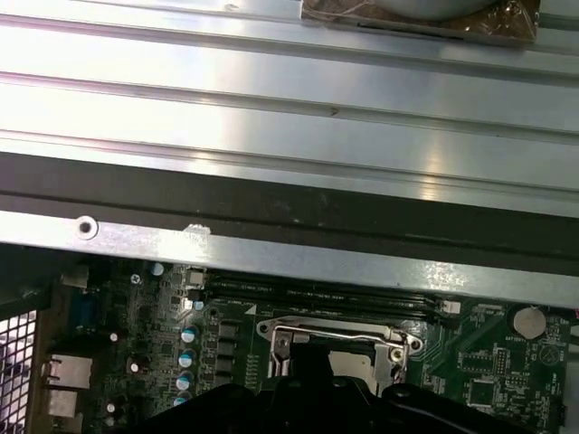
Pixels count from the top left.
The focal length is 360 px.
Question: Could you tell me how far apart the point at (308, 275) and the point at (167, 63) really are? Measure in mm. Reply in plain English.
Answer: The distance from the point at (308, 275) to the point at (167, 63) is 229 mm.

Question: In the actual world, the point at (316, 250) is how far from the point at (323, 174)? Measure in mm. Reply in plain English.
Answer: A string stretched from the point at (316, 250) to the point at (323, 174) would measure 184 mm.

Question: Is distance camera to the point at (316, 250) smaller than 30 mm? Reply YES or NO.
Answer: NO.

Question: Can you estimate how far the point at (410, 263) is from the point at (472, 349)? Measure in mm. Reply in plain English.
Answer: As the crow flies, the point at (472, 349) to the point at (410, 263) is 188 mm.

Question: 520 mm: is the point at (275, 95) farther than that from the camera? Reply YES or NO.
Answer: NO.

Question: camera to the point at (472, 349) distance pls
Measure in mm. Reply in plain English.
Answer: The point at (472, 349) lies at roughly 221 mm from the camera.

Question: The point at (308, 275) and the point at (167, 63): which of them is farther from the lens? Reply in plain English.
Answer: Of the point at (308, 275) and the point at (167, 63), the one with the larger depth is the point at (167, 63).

